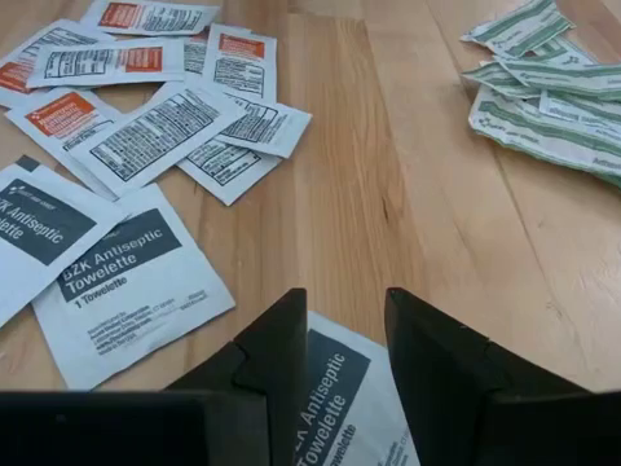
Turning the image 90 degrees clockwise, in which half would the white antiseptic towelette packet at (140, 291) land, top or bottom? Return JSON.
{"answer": "top"}
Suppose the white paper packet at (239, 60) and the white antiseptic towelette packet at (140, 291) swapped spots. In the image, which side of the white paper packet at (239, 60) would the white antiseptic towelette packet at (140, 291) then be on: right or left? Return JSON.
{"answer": "right"}
